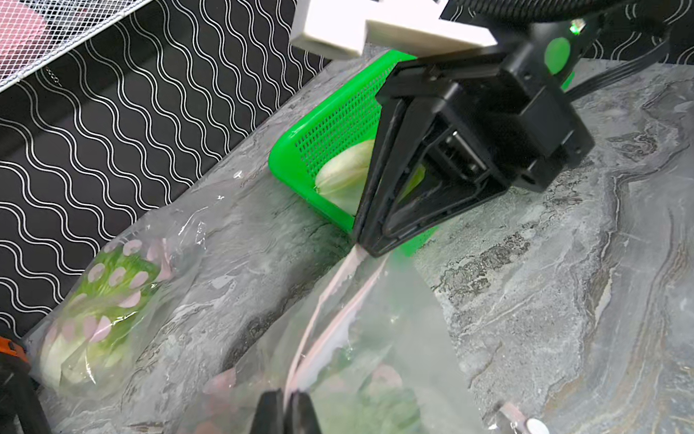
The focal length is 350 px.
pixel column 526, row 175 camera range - 20.4 cm
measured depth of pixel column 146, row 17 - 52.9 cm
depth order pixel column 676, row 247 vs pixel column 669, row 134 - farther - Pixel column 669, row 134
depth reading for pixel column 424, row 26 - 17.4 cm
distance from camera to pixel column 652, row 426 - 32.4 cm
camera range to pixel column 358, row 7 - 16.5 cm
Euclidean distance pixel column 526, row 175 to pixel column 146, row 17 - 60.7 cm
